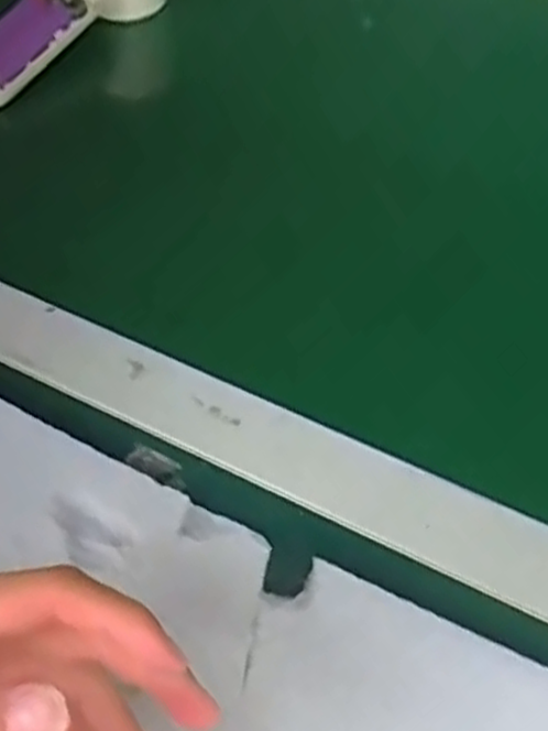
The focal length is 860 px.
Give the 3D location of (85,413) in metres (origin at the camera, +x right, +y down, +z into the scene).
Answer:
(-0.084, 0.022, 0.376)

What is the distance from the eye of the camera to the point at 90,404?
383 millimetres

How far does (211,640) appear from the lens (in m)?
0.302

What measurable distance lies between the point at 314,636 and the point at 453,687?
0.172ft

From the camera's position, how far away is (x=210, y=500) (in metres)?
0.349

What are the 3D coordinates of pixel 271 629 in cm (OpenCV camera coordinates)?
(-0.1, 9.7, 30.8)

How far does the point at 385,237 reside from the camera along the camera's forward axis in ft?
2.272

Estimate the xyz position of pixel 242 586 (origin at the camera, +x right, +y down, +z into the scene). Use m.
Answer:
(-0.012, 0.084, 0.318)

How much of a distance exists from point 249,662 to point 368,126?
1.503ft

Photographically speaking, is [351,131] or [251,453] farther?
[351,131]

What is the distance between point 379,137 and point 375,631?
433 mm

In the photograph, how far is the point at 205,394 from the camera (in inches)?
15.32

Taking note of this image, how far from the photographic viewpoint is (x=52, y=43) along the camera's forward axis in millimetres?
538

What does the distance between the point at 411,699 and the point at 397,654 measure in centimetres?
1.7

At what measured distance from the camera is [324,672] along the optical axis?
298mm

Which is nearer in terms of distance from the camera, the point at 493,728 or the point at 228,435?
the point at 493,728

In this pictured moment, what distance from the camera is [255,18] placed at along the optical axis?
0.609 m

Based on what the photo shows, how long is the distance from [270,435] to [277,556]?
0.209 ft

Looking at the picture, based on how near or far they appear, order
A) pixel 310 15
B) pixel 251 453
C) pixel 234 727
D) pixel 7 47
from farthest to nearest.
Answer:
pixel 310 15 > pixel 7 47 > pixel 251 453 > pixel 234 727

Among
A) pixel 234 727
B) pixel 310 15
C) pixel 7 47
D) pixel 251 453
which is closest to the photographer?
pixel 234 727

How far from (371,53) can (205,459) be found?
36.2 centimetres

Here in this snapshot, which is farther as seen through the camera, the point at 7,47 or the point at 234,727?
the point at 7,47

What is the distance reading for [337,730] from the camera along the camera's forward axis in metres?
0.286
